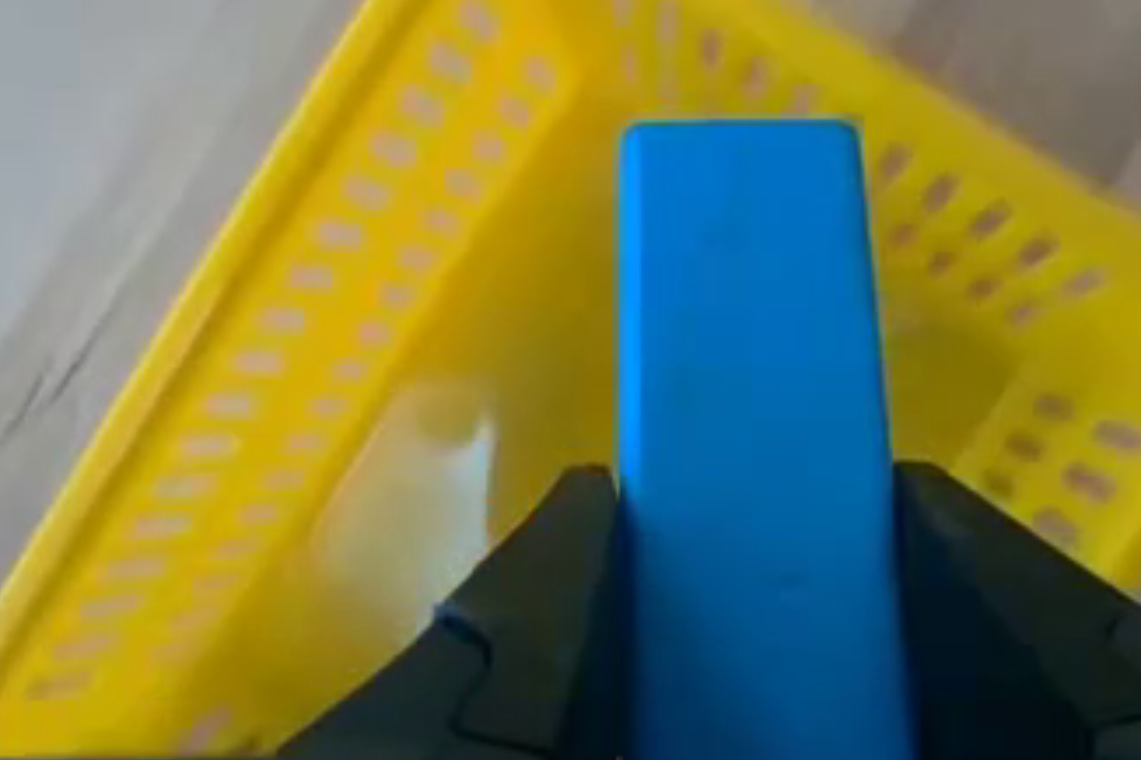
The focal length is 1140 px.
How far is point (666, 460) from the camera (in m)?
0.096
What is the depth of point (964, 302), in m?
0.170
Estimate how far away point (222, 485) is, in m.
0.166
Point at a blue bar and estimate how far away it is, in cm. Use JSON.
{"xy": [743, 394], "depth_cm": 9.8}
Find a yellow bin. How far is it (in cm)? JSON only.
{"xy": [362, 446], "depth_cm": 19.5}
